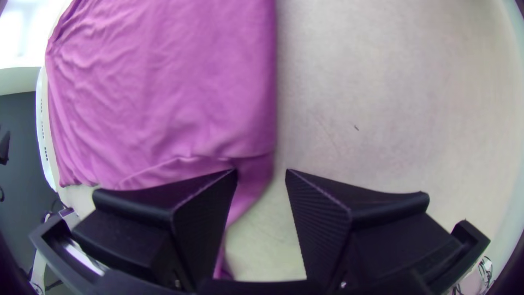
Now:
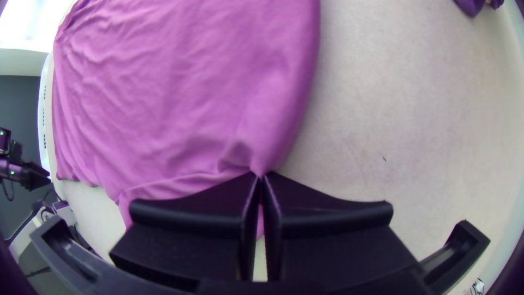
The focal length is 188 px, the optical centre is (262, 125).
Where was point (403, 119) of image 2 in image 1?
[372, 85]
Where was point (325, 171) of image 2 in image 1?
[294, 143]
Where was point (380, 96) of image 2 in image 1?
[344, 64]
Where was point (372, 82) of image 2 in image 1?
[334, 50]
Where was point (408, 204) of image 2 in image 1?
[390, 175]
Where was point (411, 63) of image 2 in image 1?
[377, 28]
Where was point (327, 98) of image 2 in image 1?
[288, 71]
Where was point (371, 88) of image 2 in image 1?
[333, 56]
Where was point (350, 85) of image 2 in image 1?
[311, 56]
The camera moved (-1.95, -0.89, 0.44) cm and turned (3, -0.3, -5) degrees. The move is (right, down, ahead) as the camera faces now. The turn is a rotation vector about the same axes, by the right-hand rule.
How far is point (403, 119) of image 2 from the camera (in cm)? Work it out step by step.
Same point in image 1: (372, 85)
Lens distortion: too large to triangulate
Depth ≈ 9.2 cm
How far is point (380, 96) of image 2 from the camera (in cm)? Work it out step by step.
Same point in image 1: (344, 64)
Lens distortion: too large to triangulate
Depth ≈ 9.5 cm
